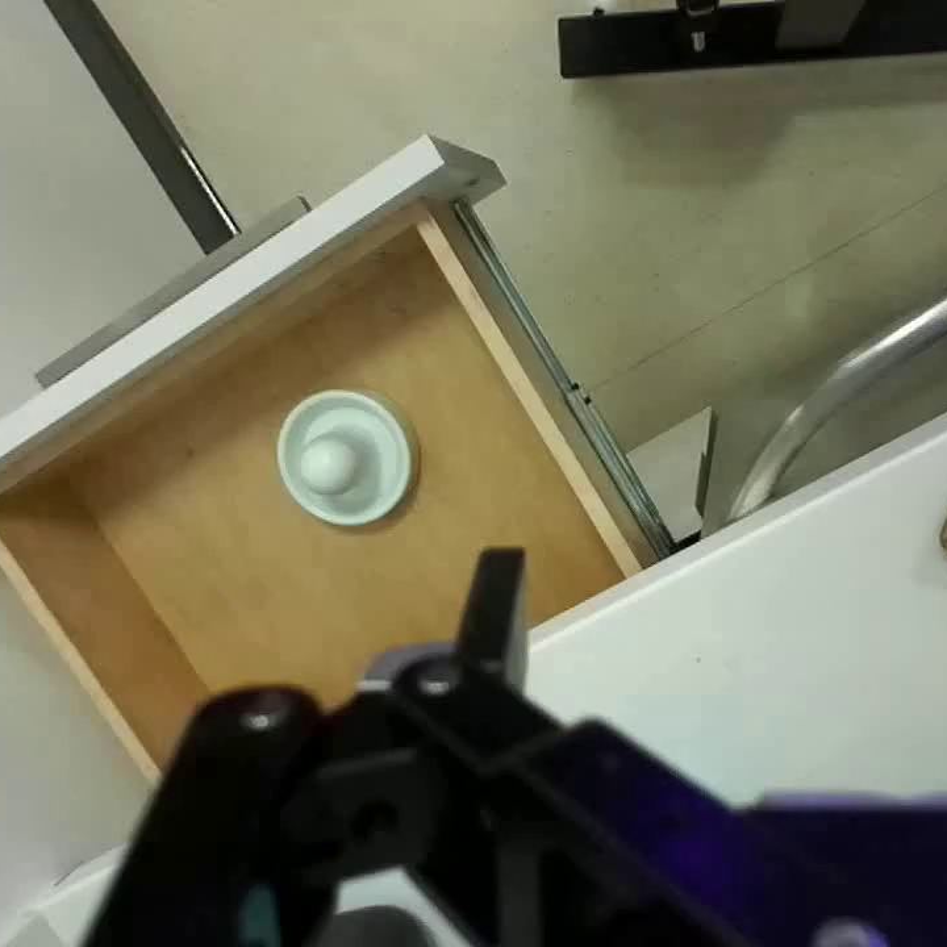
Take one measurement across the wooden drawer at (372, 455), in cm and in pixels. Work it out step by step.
Actual size ≈ 40.4 cm
Endpoints: (64, 655), (545, 344)
Apparent size = √((545 − 64)² + (655 − 344)²) = 573 px
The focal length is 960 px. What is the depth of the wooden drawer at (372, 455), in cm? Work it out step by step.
Distance = focal length × actual size ÷ apparent size = 960 × 40.4 ÷ 573 = 67.7 cm
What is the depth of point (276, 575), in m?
0.741
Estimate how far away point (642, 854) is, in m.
0.081
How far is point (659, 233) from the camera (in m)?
1.423
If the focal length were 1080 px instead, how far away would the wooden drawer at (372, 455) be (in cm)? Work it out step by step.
Distance = focal length × actual size ÷ apparent size = 1080 × 40.4 ÷ 573 = 76.1 cm
